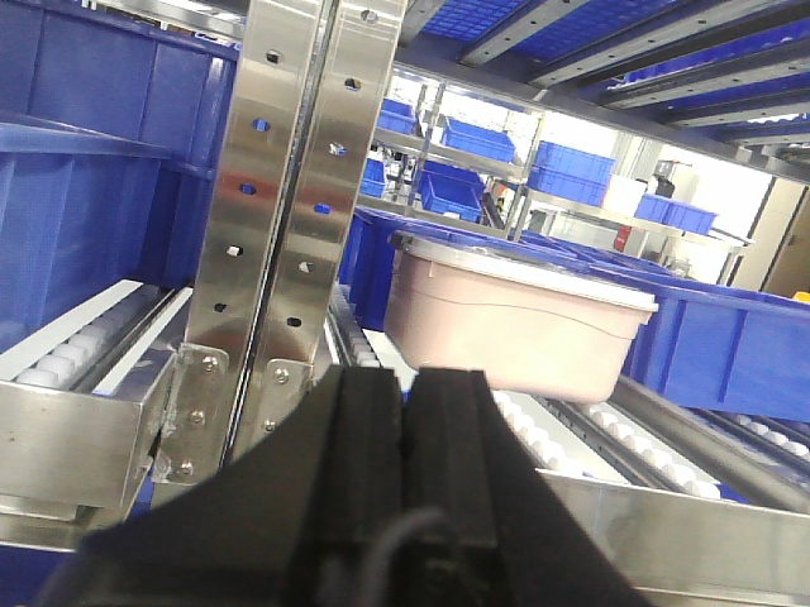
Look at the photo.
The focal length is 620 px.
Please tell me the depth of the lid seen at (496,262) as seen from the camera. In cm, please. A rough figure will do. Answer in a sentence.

Looking through the camera, the lid seen at (496,262) is about 63 cm away.

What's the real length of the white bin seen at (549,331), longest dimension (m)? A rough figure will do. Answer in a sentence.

Judging from the image, the white bin seen at (549,331) is about 0.28 m long.

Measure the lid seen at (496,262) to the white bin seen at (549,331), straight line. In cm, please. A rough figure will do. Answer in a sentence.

From the lid seen at (496,262) to the white bin seen at (549,331) it is 12 cm.

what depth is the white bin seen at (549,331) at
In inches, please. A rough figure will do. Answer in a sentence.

The estimated depth of the white bin seen at (549,331) from the camera is 27 in.

